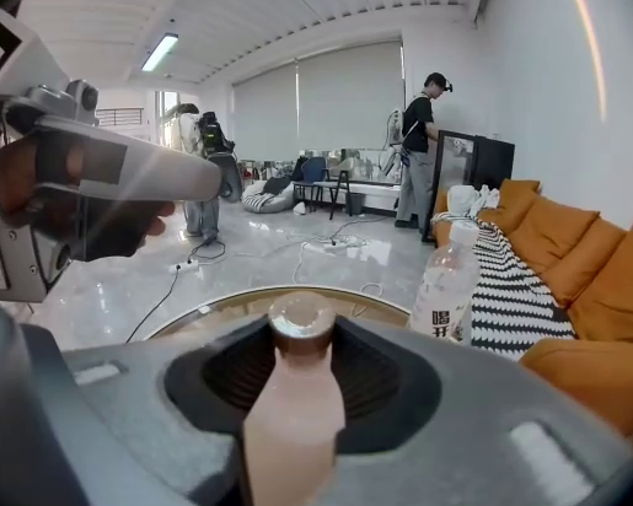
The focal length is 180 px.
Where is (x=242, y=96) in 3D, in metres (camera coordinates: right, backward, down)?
(-1.605, -3.007, -3.444)

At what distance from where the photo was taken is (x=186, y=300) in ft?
3.288

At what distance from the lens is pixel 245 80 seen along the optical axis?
9.164 feet

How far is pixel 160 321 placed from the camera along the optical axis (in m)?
0.825

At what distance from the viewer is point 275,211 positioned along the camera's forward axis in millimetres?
2818

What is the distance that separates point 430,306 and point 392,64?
3337 mm

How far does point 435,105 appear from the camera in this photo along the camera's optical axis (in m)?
1.709

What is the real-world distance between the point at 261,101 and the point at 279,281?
12.403ft

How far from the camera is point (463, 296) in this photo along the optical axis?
17.6 cm

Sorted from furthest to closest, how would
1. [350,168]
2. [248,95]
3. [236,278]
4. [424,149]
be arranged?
[248,95], [350,168], [424,149], [236,278]

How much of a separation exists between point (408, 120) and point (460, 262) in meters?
2.138

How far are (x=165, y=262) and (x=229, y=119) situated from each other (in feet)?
12.305

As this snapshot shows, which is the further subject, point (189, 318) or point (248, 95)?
point (248, 95)

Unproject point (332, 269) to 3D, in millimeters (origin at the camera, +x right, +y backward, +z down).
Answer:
(118, -1377, 124)

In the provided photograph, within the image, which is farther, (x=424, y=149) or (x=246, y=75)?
(x=246, y=75)

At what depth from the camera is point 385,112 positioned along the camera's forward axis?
2.191 m

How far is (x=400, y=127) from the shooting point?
5.476ft

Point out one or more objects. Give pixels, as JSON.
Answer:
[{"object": "small container", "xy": [294, 407]}]
